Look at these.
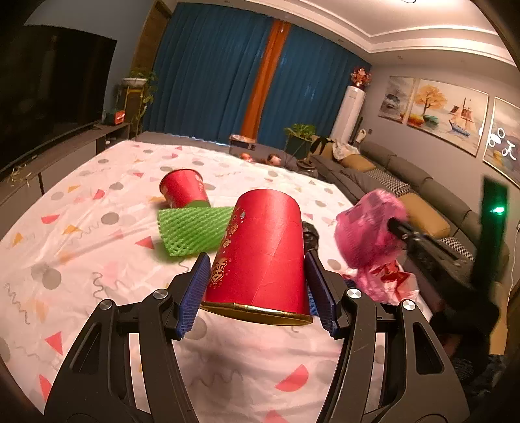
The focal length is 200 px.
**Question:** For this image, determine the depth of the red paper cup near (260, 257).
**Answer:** About 0.10 m

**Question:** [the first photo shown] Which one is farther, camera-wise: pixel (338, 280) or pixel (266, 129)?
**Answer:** Pixel (266, 129)

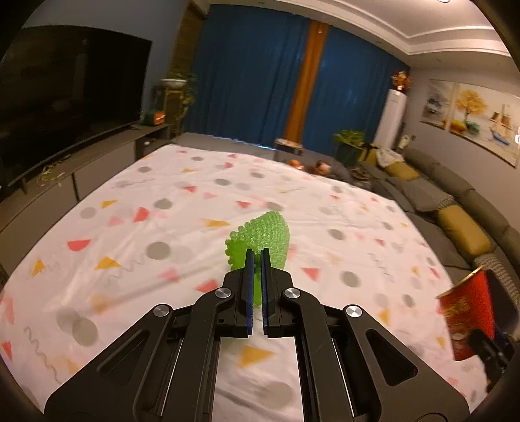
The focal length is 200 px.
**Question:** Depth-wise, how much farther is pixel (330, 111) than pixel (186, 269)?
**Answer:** About 2.59 m

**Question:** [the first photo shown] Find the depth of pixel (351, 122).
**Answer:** About 2.92 m

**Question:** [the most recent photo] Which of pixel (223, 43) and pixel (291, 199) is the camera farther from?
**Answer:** Pixel (223, 43)

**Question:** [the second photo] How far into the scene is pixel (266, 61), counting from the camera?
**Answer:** About 2.48 m

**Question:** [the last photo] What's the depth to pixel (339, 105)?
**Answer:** About 2.74 m

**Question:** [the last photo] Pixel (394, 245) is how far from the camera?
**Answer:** About 0.35 m

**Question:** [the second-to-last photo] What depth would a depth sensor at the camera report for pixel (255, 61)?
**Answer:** About 2.54 m

